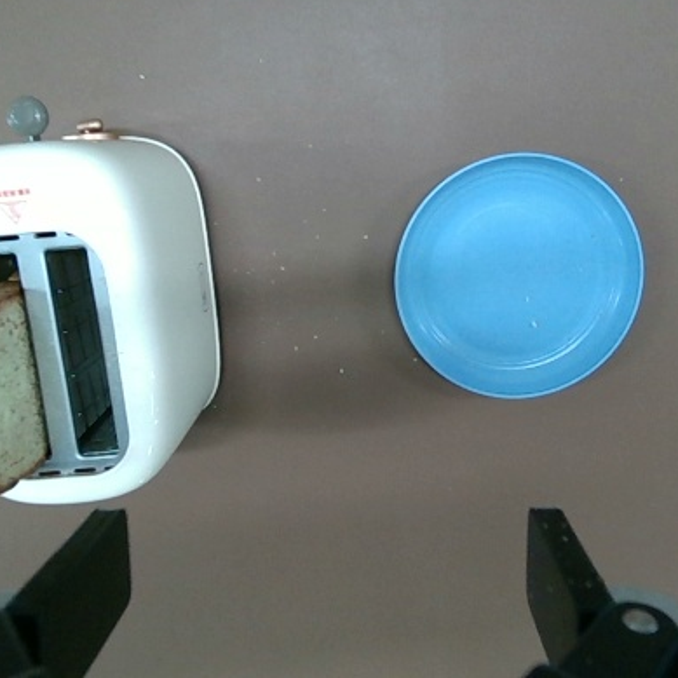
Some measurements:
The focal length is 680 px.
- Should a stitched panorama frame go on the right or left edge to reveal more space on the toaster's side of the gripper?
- left
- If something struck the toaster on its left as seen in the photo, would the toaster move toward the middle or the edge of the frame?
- the middle
